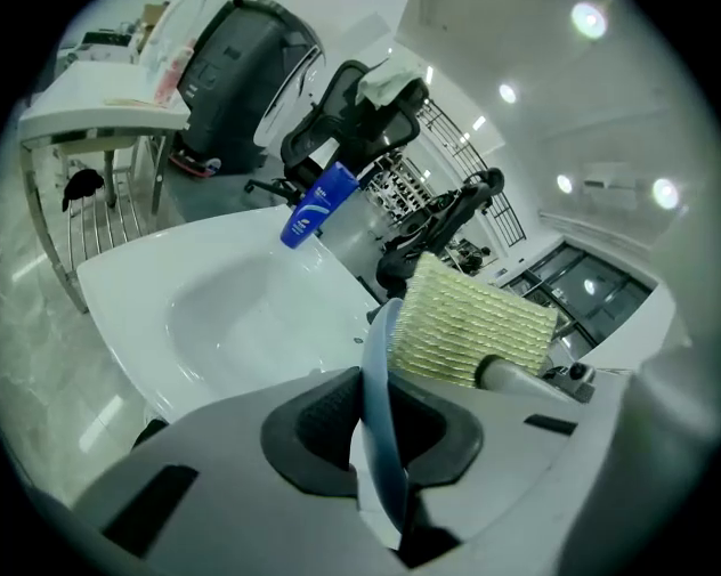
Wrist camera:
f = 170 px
1. Now determine: the point at <501, 184> or the point at <324, 356>, which is farther from the camera?
The point at <501, 184>, it's more distant.
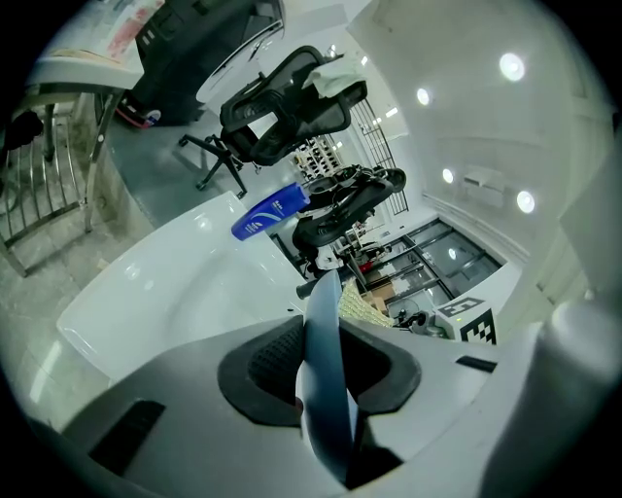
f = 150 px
2. Now determine: the point at <426, 139> or the plate located at <327, 374>, which is farther from the camera?
The point at <426, 139>, it's more distant.
